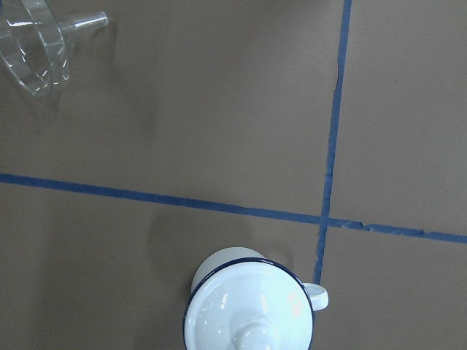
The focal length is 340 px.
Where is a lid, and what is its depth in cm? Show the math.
Pixel: (250, 305)
Edge pixels: (188, 303), (310, 303)
Size in the image = 310 - 188 = 122 px
Actual size ≈ 10.2 cm
Distance from the camera = focal length × actual size / size in the image = 340 × 10.2 / 122 = 28.4 cm
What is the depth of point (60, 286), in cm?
36.1
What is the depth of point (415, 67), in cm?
42.0
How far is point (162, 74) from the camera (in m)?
0.382
